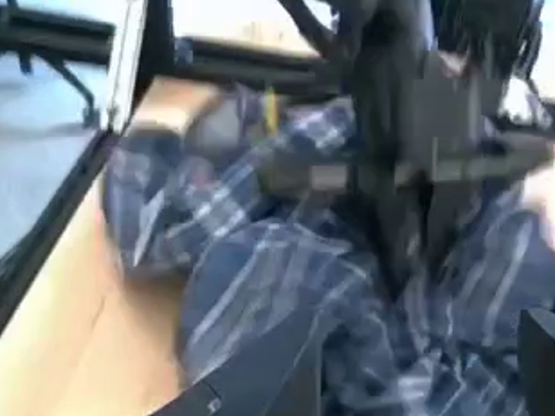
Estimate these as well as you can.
Question: the depth at the spot at (109, 146)?
Answer: about 0.575 meters

Question: Could you check which is nearer to the camera, the spot at (71, 307) or the spot at (393, 20)?
Answer: the spot at (393, 20)

Question: depth of the spot at (417, 69)
Answer: about 0.300 meters

Question: I'm wondering how far the spot at (417, 69) is from the spot at (71, 307).
Answer: about 0.285 meters

